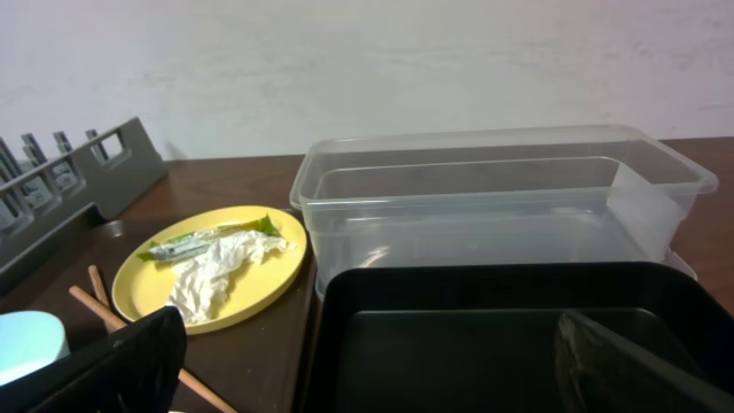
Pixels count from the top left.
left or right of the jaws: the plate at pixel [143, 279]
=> Easy: left.
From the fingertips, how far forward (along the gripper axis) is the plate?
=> 23.1 centimeters in the pointing direction.
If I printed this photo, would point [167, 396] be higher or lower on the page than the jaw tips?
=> Point [167, 396] is lower in the photo.
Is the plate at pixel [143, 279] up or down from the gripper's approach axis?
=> It's down.
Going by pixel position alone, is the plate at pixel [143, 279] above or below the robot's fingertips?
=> In the picture, the plate at pixel [143, 279] is above the robot's fingertips.
